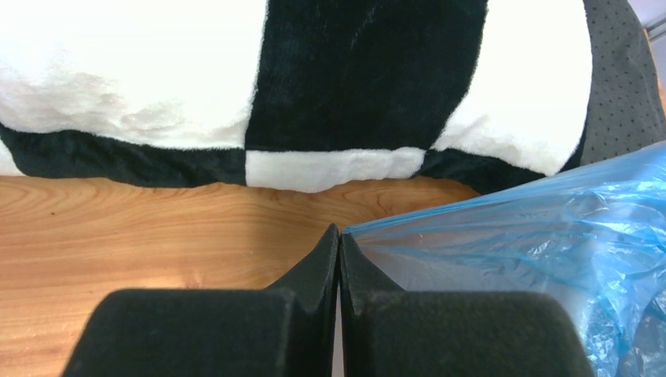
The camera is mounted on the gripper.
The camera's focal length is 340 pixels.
**How far from the camera would you say the spot at <345, 203> is, in cm? A rough figure will do. Answer in a sentence.**
Measured from the camera, the spot at <345, 203> is 36 centimetres away.

**Find out if the spot at <254, 33> is farther than 40 centimetres from the camera**
No

**Give me the range from the camera to the spot at <453, 161>. Report lengths in cm. A rough figure will do. Answer in a sentence.**
In this image, the depth of the spot at <453, 161> is roughly 30 centimetres.

**How far back from the lens is the spot at <25, 152>, in cm? A rough figure will do. Answer in a sentence.**
The camera is separated from the spot at <25, 152> by 21 centimetres.

**distance from the spot at <25, 152> to the spot at <507, 44>, in cm? A rough figure will do. Answer in a sentence.**
The actual distance between the spot at <25, 152> and the spot at <507, 44> is close to 33 centimetres.

**For this image, is the camera closer to the spot at <32, 236> or not, when compared with the spot at <315, 298>?**
No

